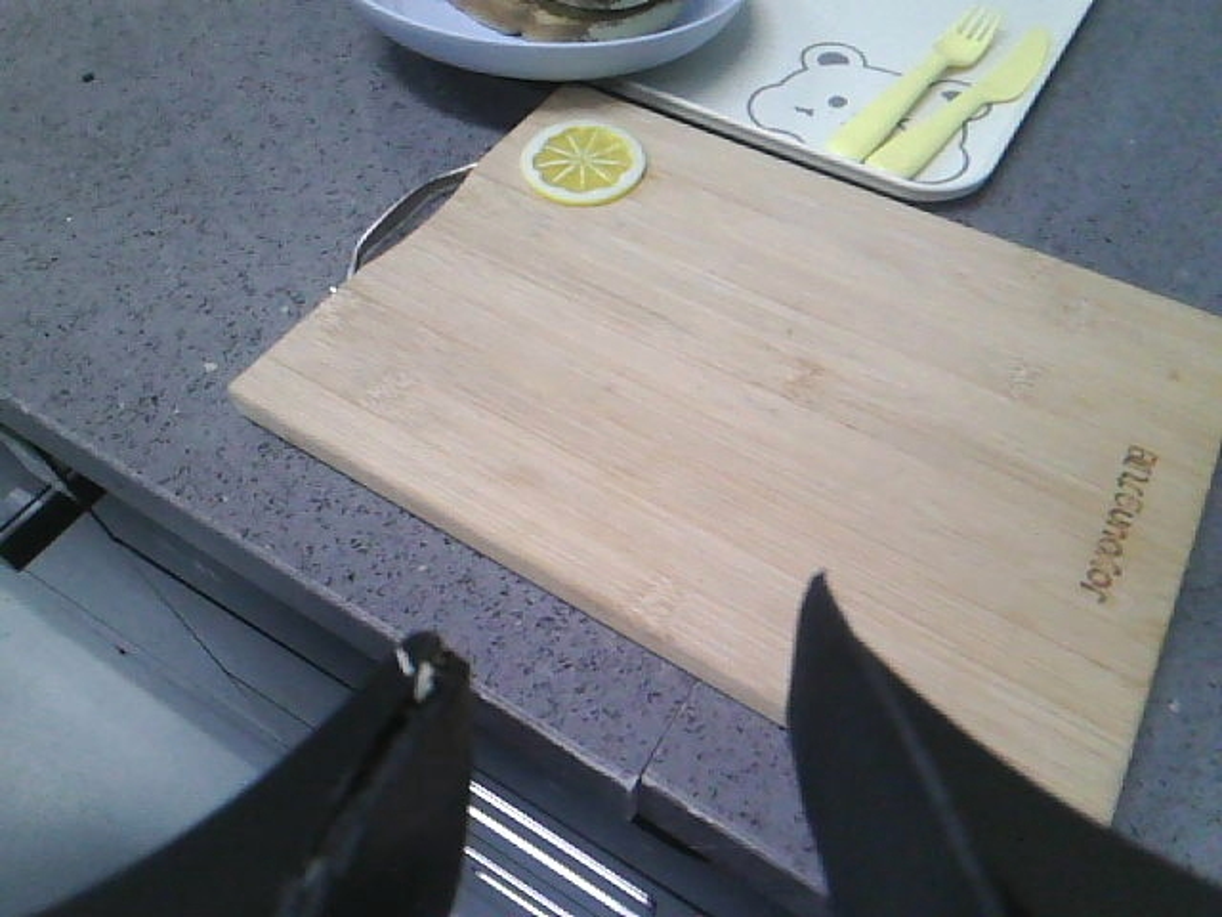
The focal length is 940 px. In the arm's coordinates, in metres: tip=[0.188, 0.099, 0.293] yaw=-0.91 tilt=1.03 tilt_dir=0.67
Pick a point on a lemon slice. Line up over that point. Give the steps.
Lemon slice: at (579, 163)
Spot straight below the gripper: below the image
Gap right in the image ≈ -0.017 m
Gap up in the image ≈ 0.321 m
Image right, in the arm's axes = (cos(yaw), sin(yaw)) = (cos(-0.91), sin(-0.91)) = (0.614, -0.790)
Image up, in the arm's axes = (-sin(yaw), cos(yaw)) = (0.790, 0.614)
Move = gap right · image right + gap up · image up = -0.017 · (0.614, -0.790) + 0.321 · (0.790, 0.614) = (0.243, 0.211) m
New position = tip + move = (0.188, 0.099) + (0.243, 0.211) = (0.431, 0.310) m
Length of the move = √(0.243² + 0.211²) = 0.322 m
Lined up to begin with (within 0.02 m)? 0.322 ≥ 0.02, so no
